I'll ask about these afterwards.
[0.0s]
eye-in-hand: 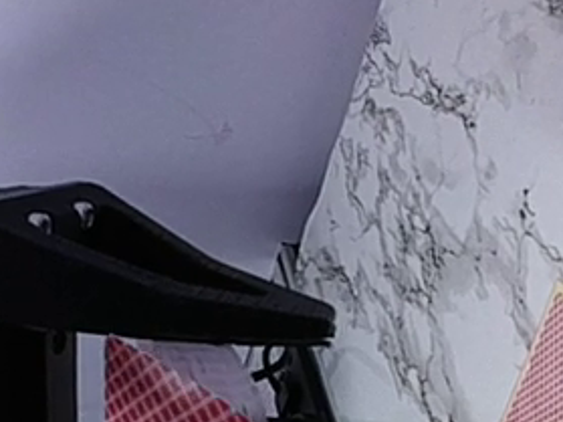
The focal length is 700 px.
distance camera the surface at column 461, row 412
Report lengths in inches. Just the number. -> 12.8
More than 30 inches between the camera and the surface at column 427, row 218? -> no
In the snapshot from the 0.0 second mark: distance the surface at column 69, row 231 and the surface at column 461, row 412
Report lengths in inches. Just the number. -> 9.5
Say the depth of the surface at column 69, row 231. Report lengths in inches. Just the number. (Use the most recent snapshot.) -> 5.9
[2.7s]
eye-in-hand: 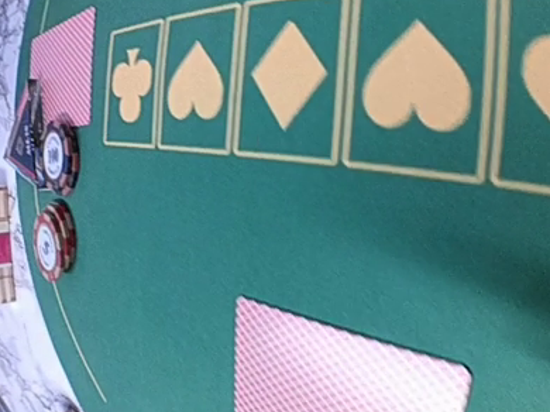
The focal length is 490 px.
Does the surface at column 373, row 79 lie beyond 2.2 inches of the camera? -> yes
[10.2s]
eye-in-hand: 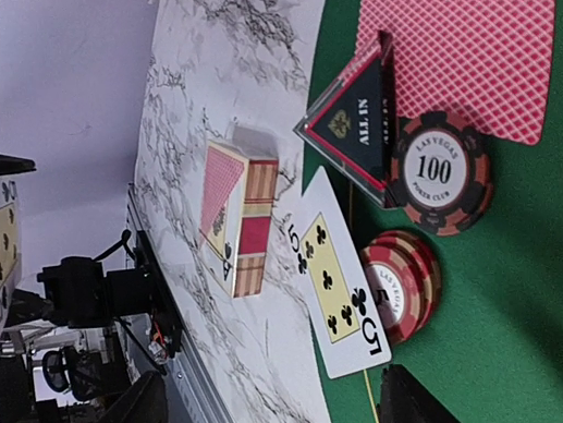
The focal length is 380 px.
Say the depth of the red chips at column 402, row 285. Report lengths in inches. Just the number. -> 5.1
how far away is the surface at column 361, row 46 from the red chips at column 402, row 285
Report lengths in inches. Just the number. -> 4.0
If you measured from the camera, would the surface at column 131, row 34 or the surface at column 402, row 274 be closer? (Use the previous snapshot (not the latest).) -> surface at column 402, row 274
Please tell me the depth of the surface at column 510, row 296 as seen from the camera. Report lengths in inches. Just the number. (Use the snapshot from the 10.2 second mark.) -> 4.1
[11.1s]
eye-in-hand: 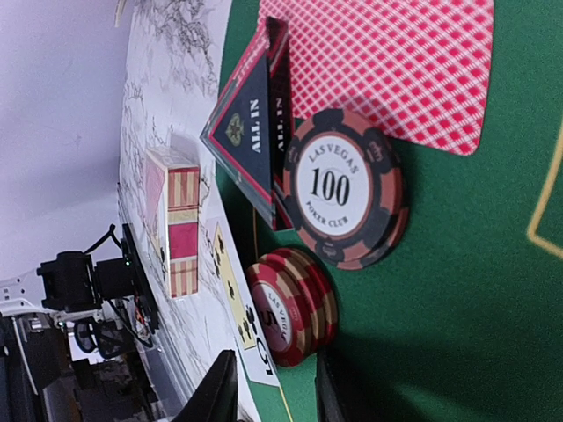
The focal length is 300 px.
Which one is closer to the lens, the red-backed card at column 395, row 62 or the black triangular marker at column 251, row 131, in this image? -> red-backed card
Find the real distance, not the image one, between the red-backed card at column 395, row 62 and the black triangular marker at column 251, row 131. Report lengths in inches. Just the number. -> 2.2
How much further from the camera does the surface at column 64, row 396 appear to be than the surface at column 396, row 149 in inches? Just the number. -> 102.3
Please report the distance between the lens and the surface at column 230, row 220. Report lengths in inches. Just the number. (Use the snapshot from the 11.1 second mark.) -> 5.6
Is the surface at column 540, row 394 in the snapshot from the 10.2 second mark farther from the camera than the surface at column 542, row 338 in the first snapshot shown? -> no
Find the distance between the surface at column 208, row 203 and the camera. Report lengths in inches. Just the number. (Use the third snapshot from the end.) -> 7.2
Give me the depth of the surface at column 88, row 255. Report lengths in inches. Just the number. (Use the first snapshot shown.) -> 5.1
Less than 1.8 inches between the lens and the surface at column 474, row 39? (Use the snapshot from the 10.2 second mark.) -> no
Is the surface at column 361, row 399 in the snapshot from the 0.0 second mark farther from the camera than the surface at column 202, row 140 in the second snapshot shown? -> yes
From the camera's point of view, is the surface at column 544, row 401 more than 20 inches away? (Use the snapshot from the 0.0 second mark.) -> no
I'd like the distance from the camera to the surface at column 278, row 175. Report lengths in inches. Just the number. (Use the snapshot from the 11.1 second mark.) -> 3.8
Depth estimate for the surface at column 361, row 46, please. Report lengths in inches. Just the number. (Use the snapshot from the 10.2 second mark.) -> 6.0
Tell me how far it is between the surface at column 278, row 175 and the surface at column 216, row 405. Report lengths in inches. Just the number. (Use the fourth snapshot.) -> 2.7
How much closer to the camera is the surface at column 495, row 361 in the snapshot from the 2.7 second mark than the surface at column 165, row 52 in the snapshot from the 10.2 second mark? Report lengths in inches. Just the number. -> 11.9
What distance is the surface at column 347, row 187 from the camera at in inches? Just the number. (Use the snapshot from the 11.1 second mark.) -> 2.8
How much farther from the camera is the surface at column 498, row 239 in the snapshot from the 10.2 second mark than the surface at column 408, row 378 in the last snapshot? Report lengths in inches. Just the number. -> 1.6
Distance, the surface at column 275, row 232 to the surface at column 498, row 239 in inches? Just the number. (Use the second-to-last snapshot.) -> 5.5
